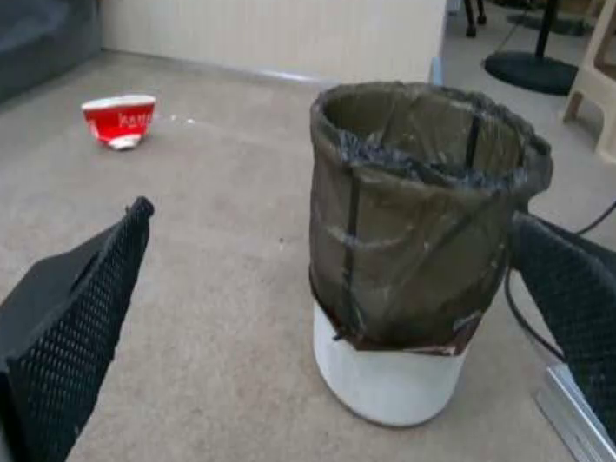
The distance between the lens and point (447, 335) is 43.3 centimetres.
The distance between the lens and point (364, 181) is 38.5 centimetres.
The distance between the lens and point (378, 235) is 40.0 centimetres.
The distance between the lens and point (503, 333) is 64.4 centimetres.
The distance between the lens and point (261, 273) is 69.5 centimetres.
